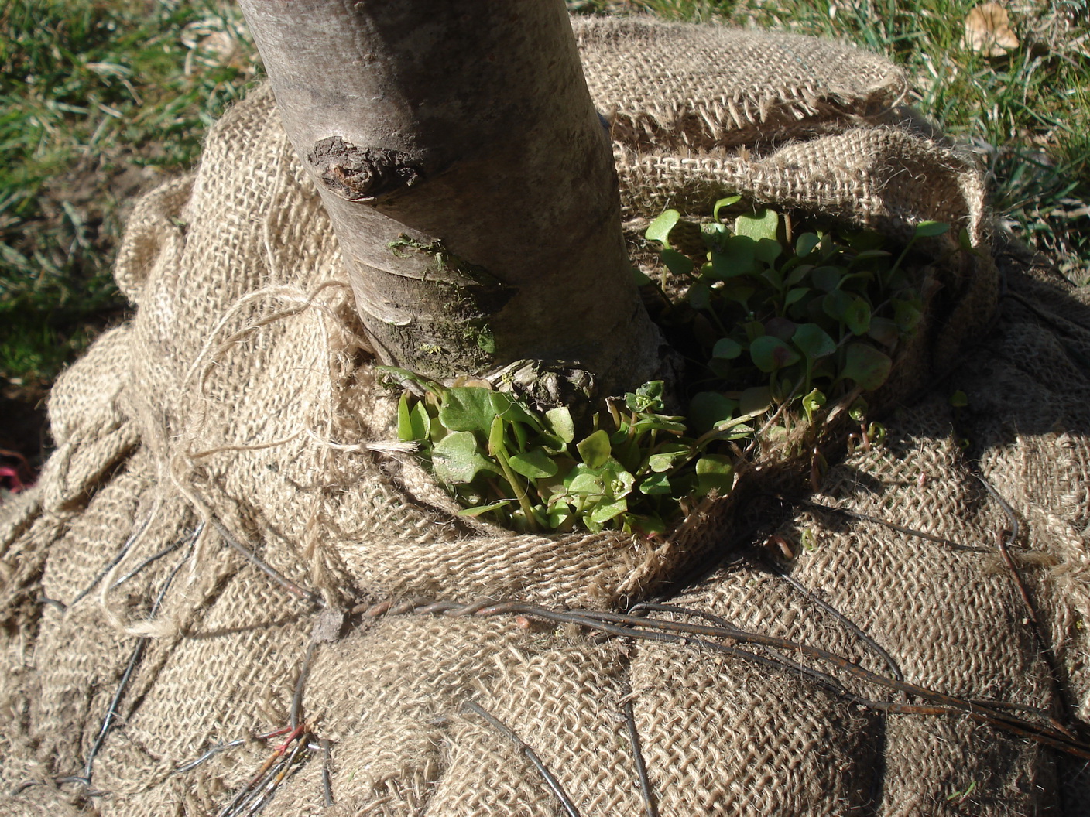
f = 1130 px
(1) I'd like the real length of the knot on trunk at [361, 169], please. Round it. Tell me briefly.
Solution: I'd say 3 cm.
